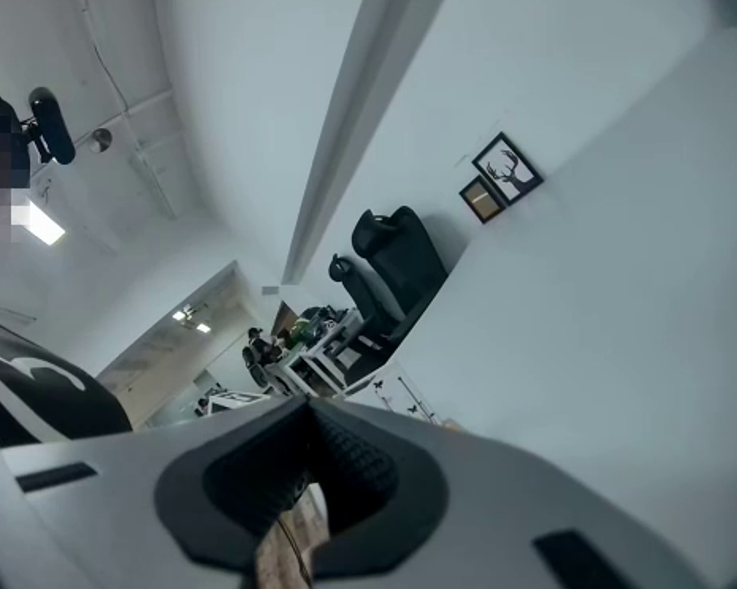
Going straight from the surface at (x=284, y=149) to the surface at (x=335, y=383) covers 2.13 metres.
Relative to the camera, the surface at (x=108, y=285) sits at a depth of 1.72 metres.
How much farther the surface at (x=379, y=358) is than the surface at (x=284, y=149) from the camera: 0.45 metres.
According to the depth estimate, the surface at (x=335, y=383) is 2.37 metres from the camera.
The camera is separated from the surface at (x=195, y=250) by 2.33 metres.
